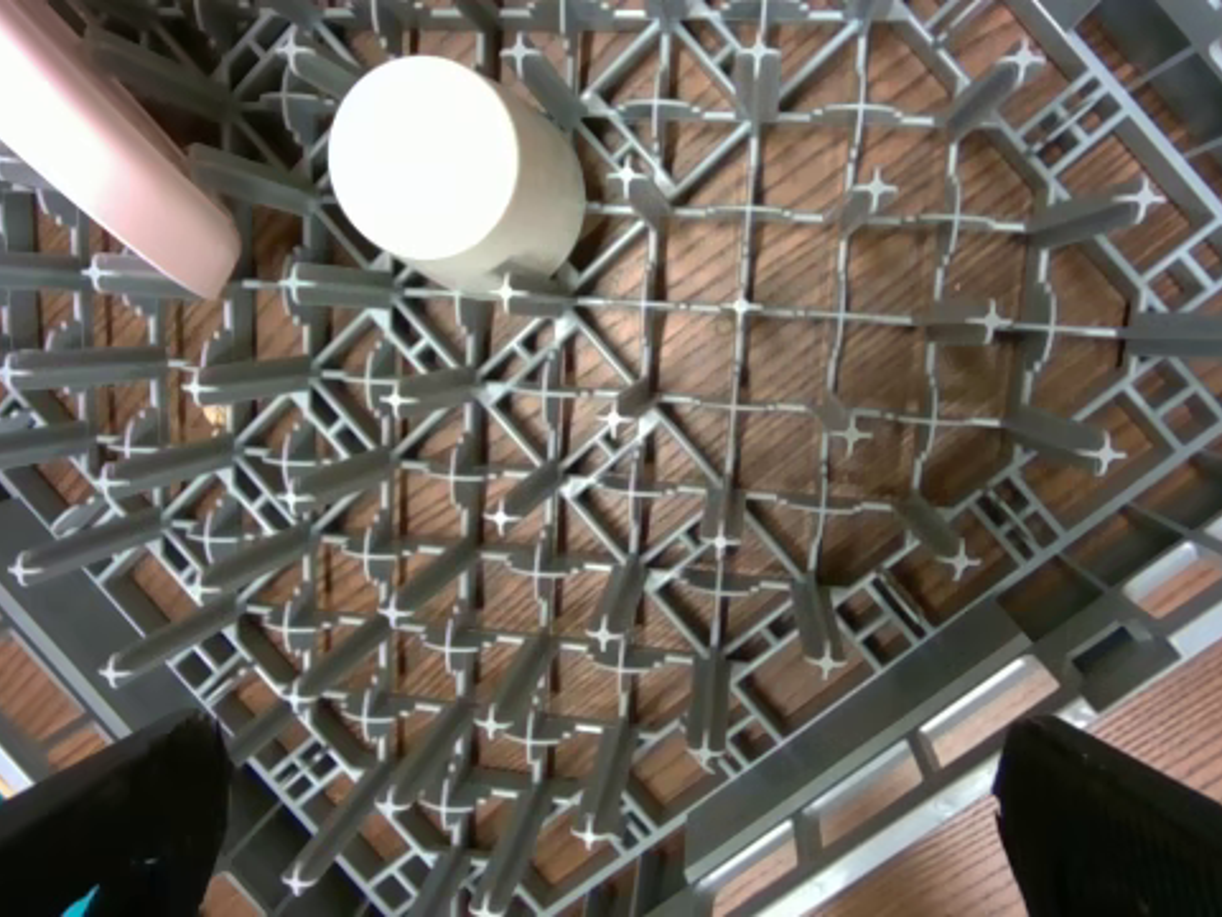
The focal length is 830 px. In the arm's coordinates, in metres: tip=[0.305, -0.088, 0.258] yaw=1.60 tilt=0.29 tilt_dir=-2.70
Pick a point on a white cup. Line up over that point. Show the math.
White cup: pixel (456, 179)
Where the gripper would land: (690, 443)
Gap right in the image ≈ -0.065 m
Gap up in the image ≈ 0.090 m
Image right, in the arm's axes = (cos(yaw), sin(yaw)) = (cos(1.60), sin(1.60)) = (-0.029, 1.000)
Image up, in the arm's axes = (-sin(yaw), cos(yaw)) = (-1.000, -0.029)
Move = gap right · image right + gap up · image up = -0.065 · (-0.029, 1.000) + 0.090 · (-1.000, -0.029) = (-0.088, -0.068) m
Goal = tip + move = (0.305, -0.088) + (-0.088, -0.068) = (0.217, -0.156) m
Distance to move = √((-0.088)² + (-0.068)²) = 0.111 m
Lined up to begin with (within 0.02 m)? 0.111 ≥ 0.02, so no
